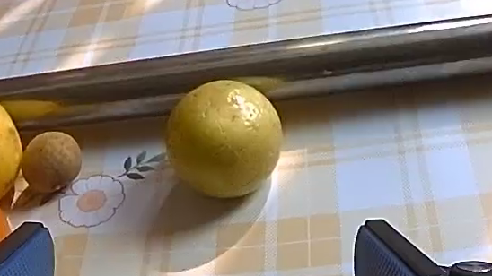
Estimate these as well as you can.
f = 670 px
The yellow-green orange seen at (223, 131) less wide than 10 cm? yes
What is the depth value of the yellow-green orange seen at (223, 131)? Reply in plain English. Roughly 25.5 cm from the viewpoint.
Estimate depth: the long steel tube seen at (342, 62). Reply in plain English. Roughly 28.9 cm from the viewpoint.
